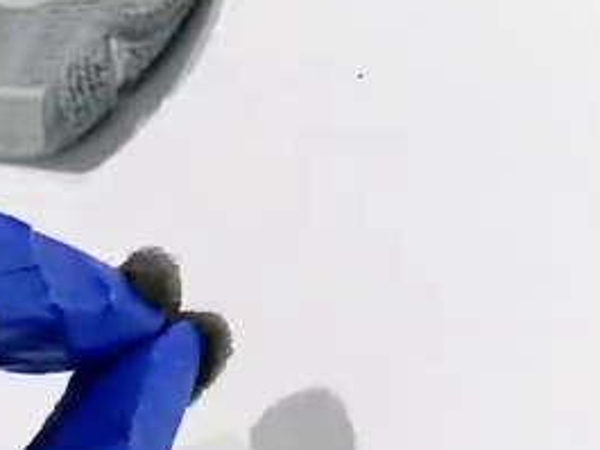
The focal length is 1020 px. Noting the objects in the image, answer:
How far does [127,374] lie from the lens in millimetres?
125

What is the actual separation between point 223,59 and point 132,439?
112mm

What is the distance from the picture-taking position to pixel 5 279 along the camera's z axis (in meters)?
0.105

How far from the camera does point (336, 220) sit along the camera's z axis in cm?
17.1

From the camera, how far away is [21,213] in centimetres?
25.1

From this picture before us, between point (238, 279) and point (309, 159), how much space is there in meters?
0.025

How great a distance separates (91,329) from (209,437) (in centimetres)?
6.5

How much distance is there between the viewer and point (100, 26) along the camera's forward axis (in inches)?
9.61

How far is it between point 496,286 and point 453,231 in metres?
0.012

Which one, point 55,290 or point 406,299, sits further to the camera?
point 406,299

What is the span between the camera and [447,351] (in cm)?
14.7

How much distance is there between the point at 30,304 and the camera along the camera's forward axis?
107 millimetres

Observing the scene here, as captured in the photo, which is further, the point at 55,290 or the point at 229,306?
the point at 229,306

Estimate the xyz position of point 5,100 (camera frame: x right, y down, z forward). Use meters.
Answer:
(-0.079, -0.033, 0.273)

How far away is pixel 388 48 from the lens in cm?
17.4

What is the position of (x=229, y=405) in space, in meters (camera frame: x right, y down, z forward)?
(-0.012, 0.031, 0.177)

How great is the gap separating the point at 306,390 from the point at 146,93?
0.089 meters

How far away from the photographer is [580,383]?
13.1cm

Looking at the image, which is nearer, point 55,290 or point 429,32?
point 55,290

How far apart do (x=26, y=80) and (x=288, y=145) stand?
0.109 m

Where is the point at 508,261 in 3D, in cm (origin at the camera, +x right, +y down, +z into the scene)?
(2.9, 0.5, 14.4)
